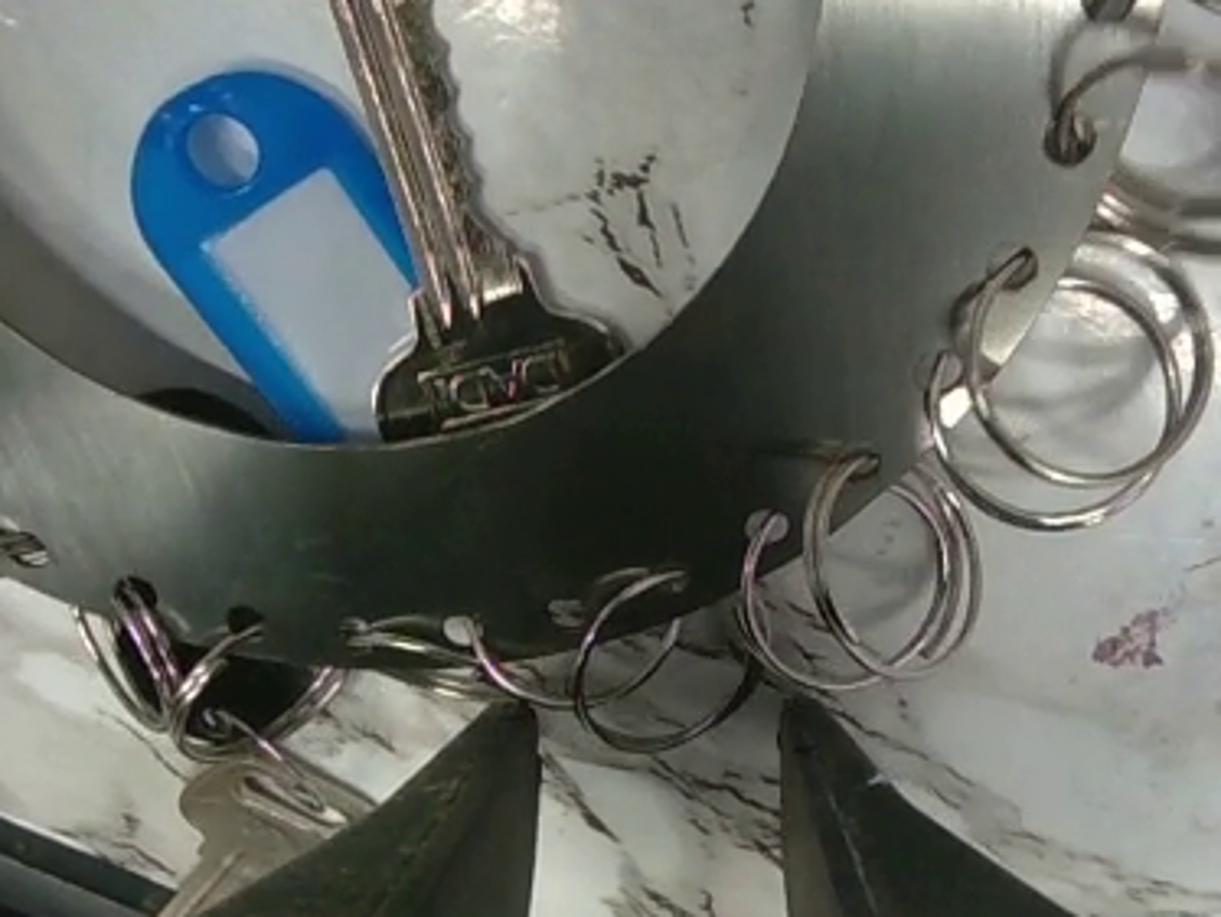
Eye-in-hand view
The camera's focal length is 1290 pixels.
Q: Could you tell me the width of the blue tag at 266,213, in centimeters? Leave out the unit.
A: 3.0
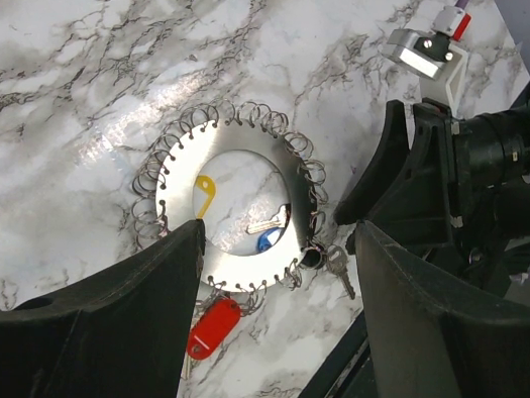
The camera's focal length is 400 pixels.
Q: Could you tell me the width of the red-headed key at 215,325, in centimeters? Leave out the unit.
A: 2.2
